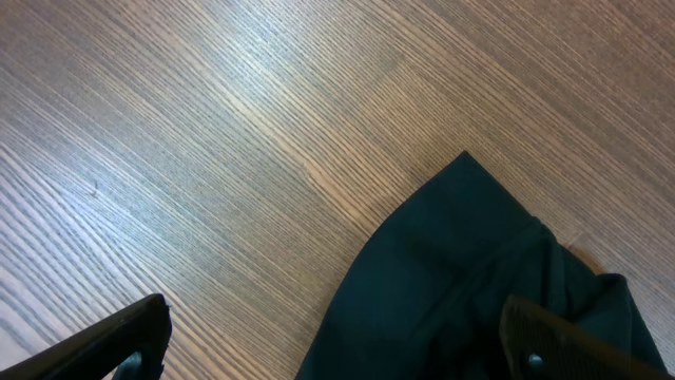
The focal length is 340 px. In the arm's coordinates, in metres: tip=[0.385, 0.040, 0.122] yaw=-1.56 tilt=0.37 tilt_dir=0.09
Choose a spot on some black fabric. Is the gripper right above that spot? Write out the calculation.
Black fabric: at (460, 251)
Where the gripper would land: (343, 225)
Error right in the image ~ 0.077 m
Error up in the image ~ -0.016 m
Image right, in the arm's axes = (cos(yaw), sin(yaw)) = (cos(-1.56), sin(-1.56)) = (0.011, -1.000)
Image up, in the arm's axes = (-sin(yaw), cos(yaw)) = (1.000, 0.011)
Move = error right * image right + error up * image up = 0.077 * (0.011, -1.000) + (-0.016) * (1.000, 0.011) = (-0.015, -0.077) m
Target = tip + move = (0.385, 0.040) + (-0.015, -0.077) = (0.370, -0.037) m
Distance to move = sqrt((-0.015)**2 + (-0.077)**2) = 0.078 m
Lined up (within 0.02 m)? 0.078 >= 0.02, so no
